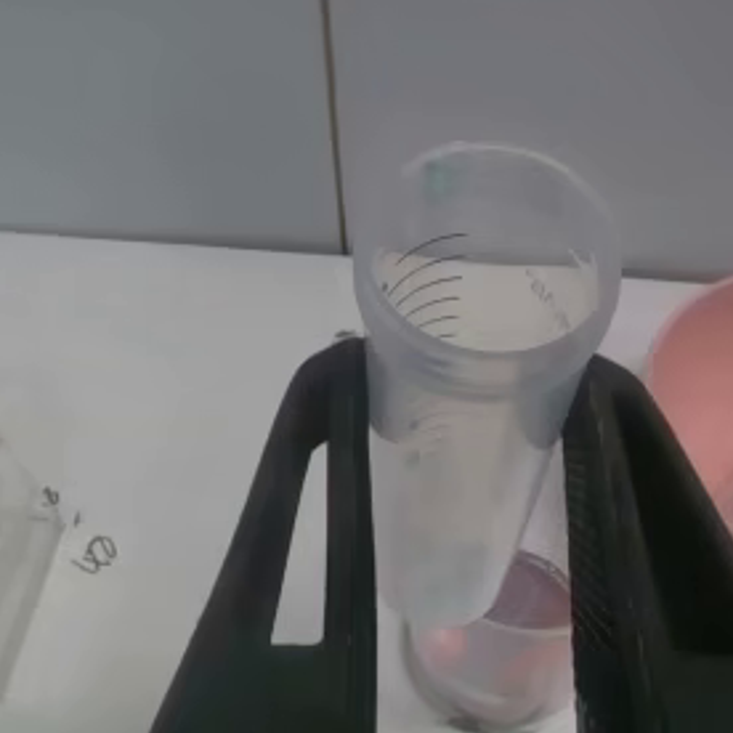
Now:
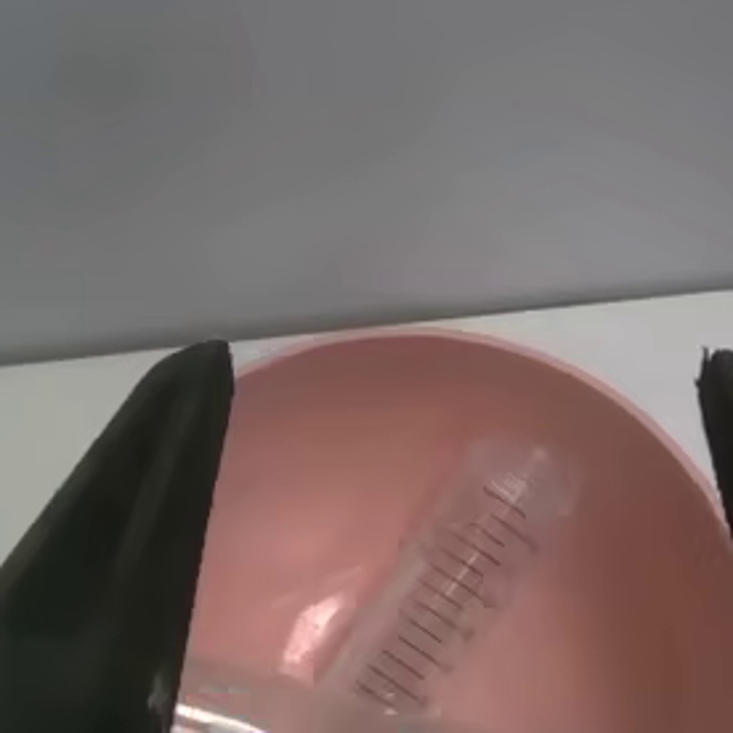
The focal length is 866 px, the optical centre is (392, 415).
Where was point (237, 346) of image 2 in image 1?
[659, 283]
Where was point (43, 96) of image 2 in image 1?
[636, 104]
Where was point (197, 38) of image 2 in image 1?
out of view
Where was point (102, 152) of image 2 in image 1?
[648, 141]
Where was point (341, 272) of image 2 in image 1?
out of view
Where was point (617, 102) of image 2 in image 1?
out of view
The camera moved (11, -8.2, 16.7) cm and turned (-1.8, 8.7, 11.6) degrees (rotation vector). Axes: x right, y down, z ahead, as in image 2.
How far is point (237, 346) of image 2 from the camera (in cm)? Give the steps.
In image 1: (659, 283)
Lens distortion: small
Without the rotation = (659, 283) rotated by (1.8, -8.7, -11.6) degrees = (489, 223)
Parallax in x = 489 - 237 = 252 px
Pixels from centre = 489 - 392 = 97 px
Depth = (focal length × move right - pixels from centre × move ahead) / parallax = (866 × 11 - 97 × 16.7) / 252 = (9526 - 1619.9) / 252 = 7906.1 / 252 = 31.4 cm
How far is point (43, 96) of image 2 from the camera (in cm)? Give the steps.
In image 1: (636, 104)
Lens distortion: small
Without the rotation = (636, 104) rotated by (1.8, -8.7, -11.6) degrees = (433, 52)
Parallax in x = 433 - 43 = 390 px
Pixels from centre = 433 - 392 = 41 px
Depth = (focal length × move right - pixels from centre × move ahead) / parallax = (866 × 11 - 41 × 16.7) / 390 = (9526 - 684.7) / 390 = 8841.3 / 390 = 22.7 cm
